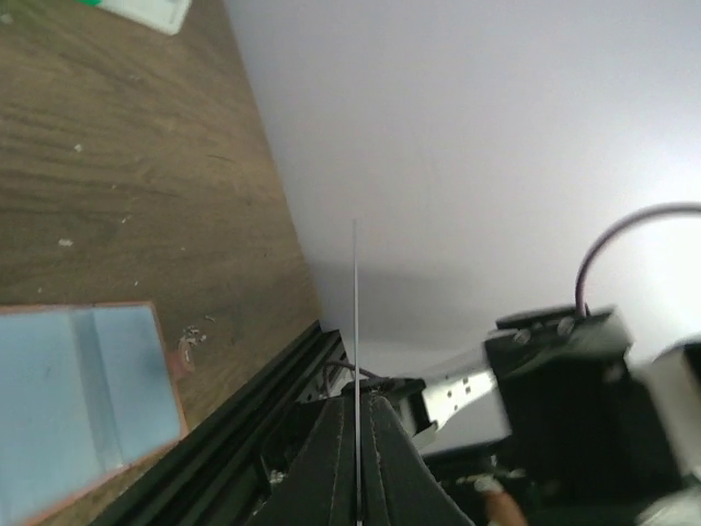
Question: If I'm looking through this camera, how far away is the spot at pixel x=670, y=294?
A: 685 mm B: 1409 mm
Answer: A

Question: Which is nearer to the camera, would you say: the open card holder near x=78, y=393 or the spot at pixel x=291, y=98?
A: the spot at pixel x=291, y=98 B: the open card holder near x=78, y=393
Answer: B

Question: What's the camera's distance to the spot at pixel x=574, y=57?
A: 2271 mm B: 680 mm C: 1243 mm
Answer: B

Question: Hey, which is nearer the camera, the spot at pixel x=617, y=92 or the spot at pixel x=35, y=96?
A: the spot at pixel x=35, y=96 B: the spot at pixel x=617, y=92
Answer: A

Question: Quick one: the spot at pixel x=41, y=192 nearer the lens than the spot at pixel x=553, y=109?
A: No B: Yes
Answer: B

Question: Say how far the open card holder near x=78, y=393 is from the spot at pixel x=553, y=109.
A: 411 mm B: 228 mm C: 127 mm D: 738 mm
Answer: D

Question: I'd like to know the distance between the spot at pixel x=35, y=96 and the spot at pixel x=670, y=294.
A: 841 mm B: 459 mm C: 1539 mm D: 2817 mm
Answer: A

